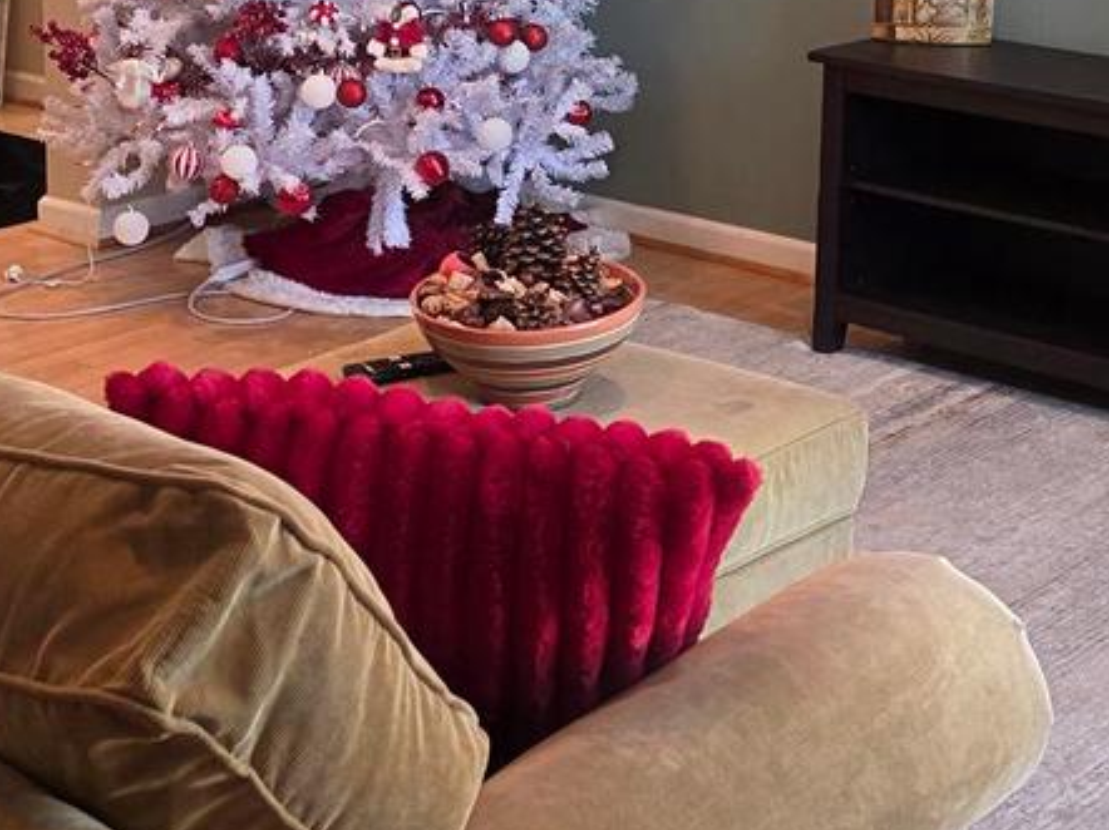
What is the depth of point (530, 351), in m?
3.11
